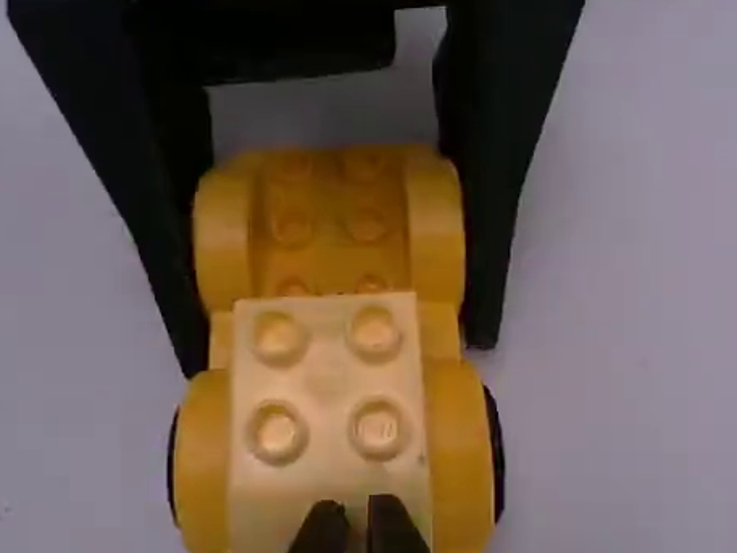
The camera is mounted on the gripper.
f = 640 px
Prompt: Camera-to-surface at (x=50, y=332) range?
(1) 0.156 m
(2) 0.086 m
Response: 1

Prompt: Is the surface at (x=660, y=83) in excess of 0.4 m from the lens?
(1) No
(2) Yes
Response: 1

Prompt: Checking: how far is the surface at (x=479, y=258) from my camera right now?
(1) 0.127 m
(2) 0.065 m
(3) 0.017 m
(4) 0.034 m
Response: 1

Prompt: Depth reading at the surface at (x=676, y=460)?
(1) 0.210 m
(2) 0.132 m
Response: 2

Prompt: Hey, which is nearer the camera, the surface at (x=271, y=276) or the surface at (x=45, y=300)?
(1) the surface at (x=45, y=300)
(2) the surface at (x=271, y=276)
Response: 2

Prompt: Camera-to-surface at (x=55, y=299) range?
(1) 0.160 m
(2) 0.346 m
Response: 1

